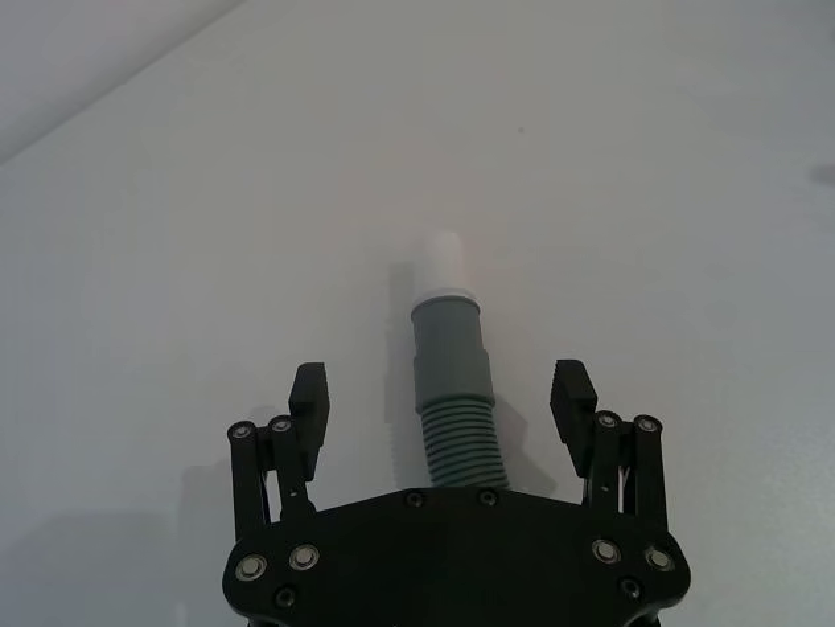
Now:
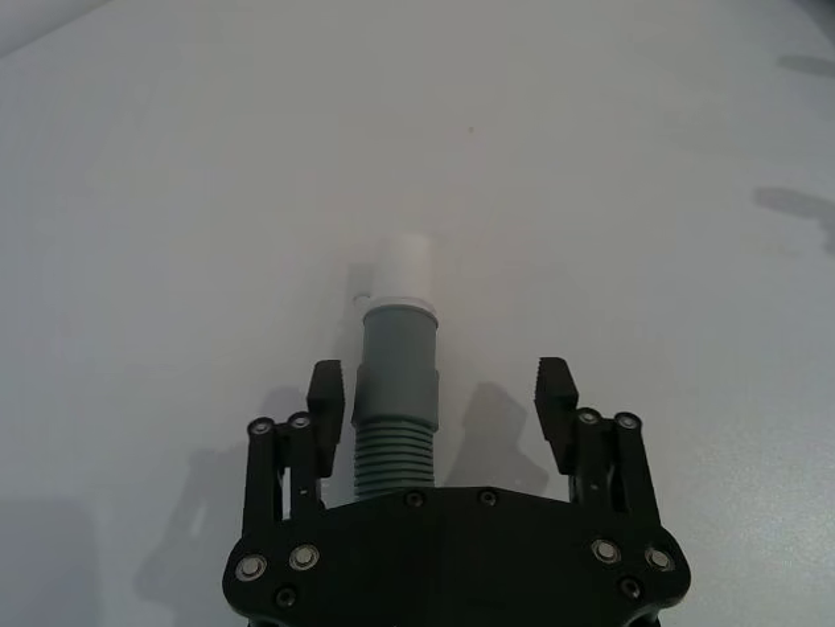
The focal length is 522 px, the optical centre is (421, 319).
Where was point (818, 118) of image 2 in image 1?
out of view
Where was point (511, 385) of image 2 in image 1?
hidden
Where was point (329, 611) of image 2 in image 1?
on the gripper
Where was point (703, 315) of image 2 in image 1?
[754, 296]
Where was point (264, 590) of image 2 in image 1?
on the gripper
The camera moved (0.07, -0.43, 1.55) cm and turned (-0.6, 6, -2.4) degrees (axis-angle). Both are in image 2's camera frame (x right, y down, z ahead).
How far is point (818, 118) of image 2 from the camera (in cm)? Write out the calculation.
Same point in image 1: out of view, so can't triangulate
Depth ≈ 24.5 cm
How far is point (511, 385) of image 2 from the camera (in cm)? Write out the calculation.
Same point in image 1: hidden, so can't triangulate
Depth ≈ 17.3 cm
